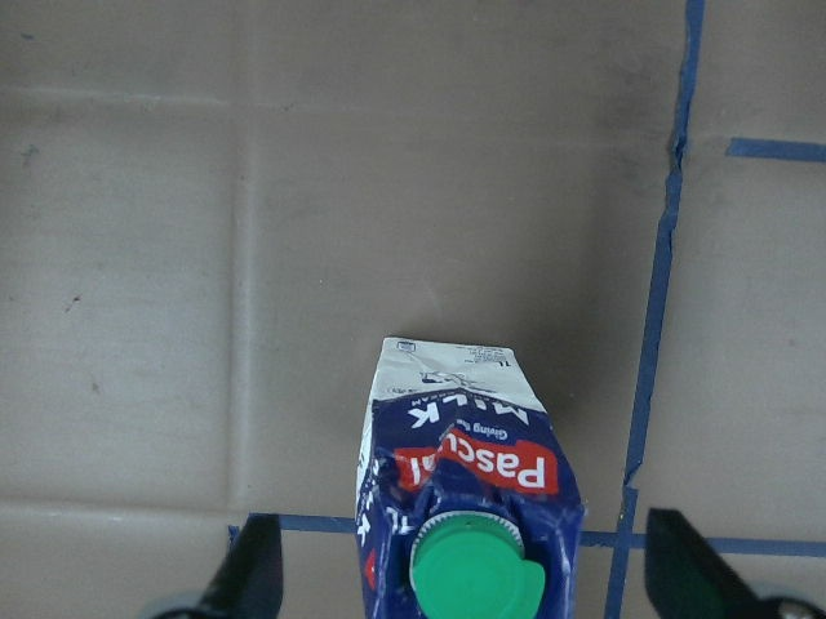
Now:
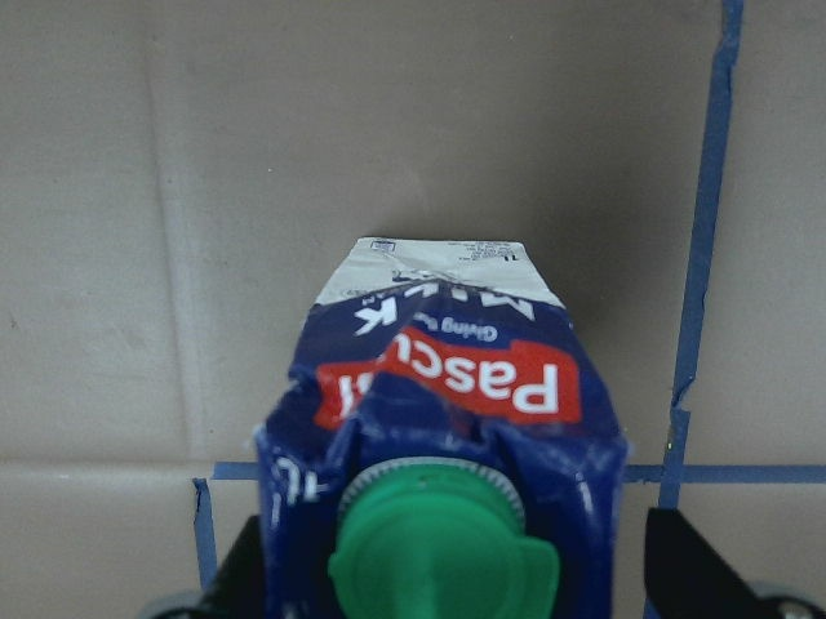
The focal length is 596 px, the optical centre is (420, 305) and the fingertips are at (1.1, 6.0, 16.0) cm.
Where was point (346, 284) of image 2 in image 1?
[390, 383]
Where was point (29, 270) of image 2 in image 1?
[115, 345]
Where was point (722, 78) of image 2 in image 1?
[665, 238]
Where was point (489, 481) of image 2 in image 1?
[505, 526]
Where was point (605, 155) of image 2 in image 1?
[578, 288]
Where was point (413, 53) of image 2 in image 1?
[438, 204]
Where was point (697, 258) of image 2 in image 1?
[645, 369]
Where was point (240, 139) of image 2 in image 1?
[300, 257]
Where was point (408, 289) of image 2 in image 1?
[444, 397]
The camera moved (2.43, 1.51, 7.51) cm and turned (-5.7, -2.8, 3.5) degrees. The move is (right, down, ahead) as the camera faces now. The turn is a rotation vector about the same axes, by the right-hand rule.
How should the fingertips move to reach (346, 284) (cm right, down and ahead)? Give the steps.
Same point in image 1: (390, 383)
Lens distortion: small
Without the rotation = (390, 383) rotated by (5.7, 2.8, -3.5) degrees = (422, 324)
Parallax in x = 422 - 346 = 76 px
Pixels from centre = 422 - 420 = 2 px
Depth = (focal length × move right - pixels from centre × move ahead) / parallax = (596 × 2.43 - 2 × 7.51) / 76 = (1448.28 - 15.02) / 76 = 1433.26 / 76 = 18.9 cm
Right of the camera = (x - centre x) × depth / focal length = (346 - 420) × 18.9 / 596 = -2.3 cm
Down from the camera = (y - centre y) × depth / focal length = (284 - 305) × 18.9 / 596 = -0.7 cm
Offset = (right, down, depth) - fingertips = (-2.3, -0.7, 18.9) - (1.1, 6.0, 16.0) = (-3.4, -6.7, 2.9) cm
If I closed now, would that point be between the fingertips? no
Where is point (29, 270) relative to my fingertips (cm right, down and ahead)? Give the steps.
Same point in image 1: (115, 345)
Lens distortion: small
Without the rotation = (115, 345) rotated by (5.7, 2.8, -3.5) degrees = (153, 303)
Parallax in x = 153 - 29 = 124 px
Pixels from centre = 153 - 420 = -267 px
Depth = (focal length × move right - pixels from centre × move ahead) / parallax = (596 × 2.43 - (-267) × 7.51) / 124 = (1448.28 - (-2005.17)) / 124 = 3453.45 / 124 = 27.9 cm
Right of the camera = (x - centre x) × depth / focal length = (29 - 420) × 27.9 / 596 = -18.3 cm
Down from the camera = (y - centre y) × depth / focal length = (270 - 305) × 27.9 / 596 = -1.6 cm
Offset = (right, down, depth) - fingertips = (-18.3, -1.6, 27.9) - (1.1, 6.0, 16.0) = (-19.4, -7.6, 11.9) cm
If I closed now, would that point be between the fingertips? no
